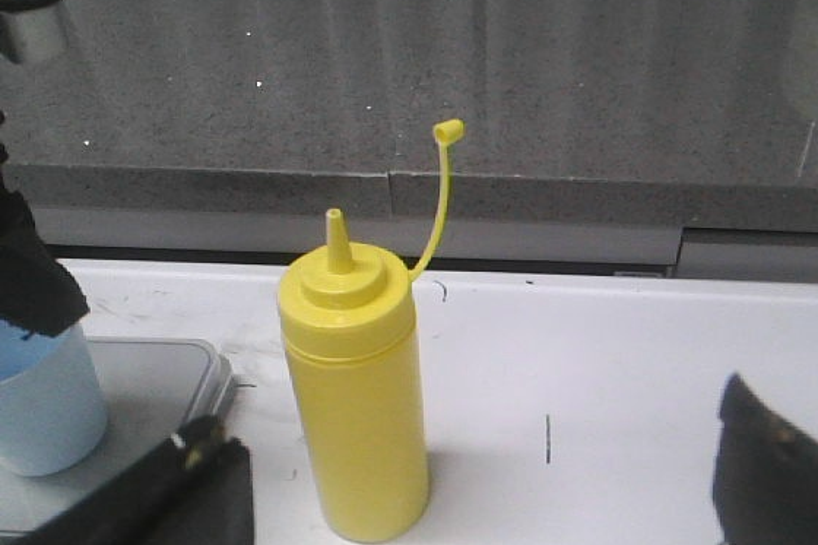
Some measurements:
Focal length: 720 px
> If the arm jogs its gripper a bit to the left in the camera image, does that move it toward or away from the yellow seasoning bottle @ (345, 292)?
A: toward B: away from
A
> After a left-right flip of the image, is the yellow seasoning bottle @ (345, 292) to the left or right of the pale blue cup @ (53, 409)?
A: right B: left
B
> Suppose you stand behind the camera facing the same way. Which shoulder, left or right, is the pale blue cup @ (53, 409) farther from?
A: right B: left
A
